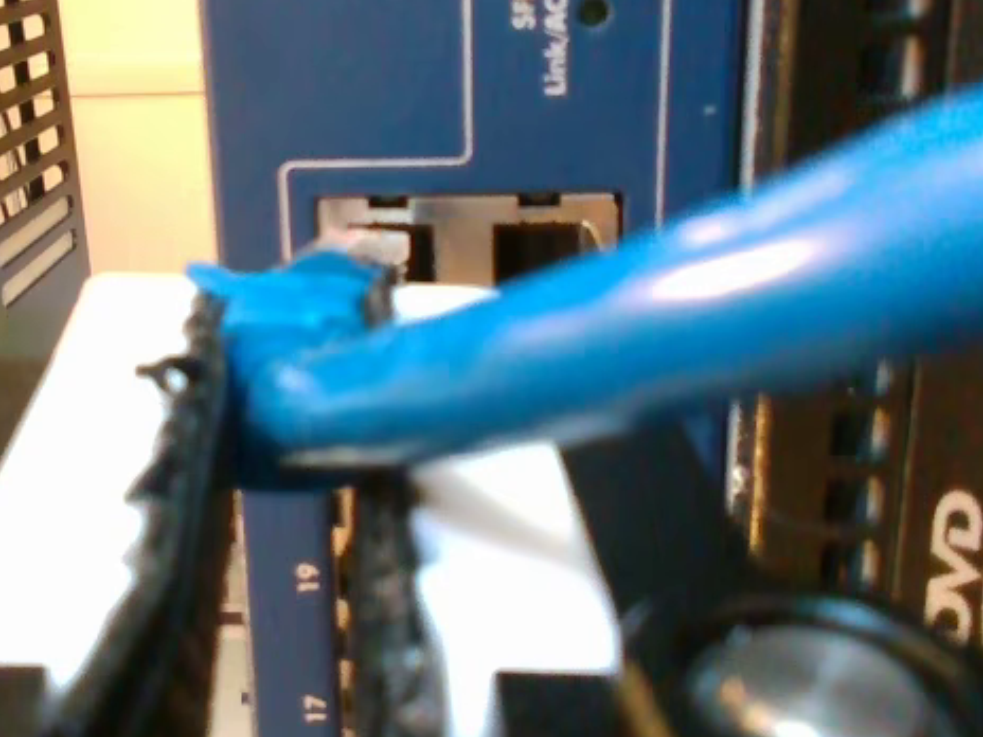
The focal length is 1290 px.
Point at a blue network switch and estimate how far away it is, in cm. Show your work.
Position in the image: (382, 66)
Endpoints: (206, 45), (742, 45)
Size in pixels = 742 - 206 = 536 px
Physical size ≈ 4.5 cm
Distance from the camera = focal length * physical size / size in pixels = 1290 * 4.5 / 536 = 10.8 cm
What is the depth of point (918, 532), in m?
0.11
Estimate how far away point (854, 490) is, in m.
0.11
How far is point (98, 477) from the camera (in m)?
0.08
